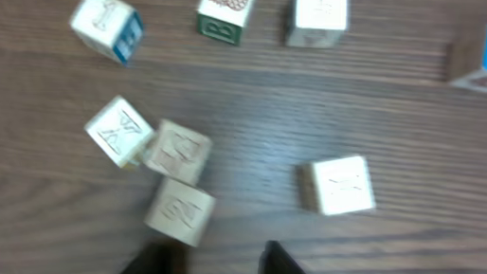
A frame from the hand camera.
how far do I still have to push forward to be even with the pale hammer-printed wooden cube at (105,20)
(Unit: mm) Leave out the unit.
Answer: 133
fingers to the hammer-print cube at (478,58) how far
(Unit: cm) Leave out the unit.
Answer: 20.8
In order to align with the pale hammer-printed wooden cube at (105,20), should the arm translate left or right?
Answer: left
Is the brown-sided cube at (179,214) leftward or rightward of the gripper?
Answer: left
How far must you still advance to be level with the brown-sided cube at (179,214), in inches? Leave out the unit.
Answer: 2.8
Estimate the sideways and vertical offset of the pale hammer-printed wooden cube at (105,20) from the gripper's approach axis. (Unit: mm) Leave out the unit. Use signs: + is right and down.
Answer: -60, -61
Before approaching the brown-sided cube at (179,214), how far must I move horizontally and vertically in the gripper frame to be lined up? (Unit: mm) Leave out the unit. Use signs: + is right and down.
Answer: -14, 39
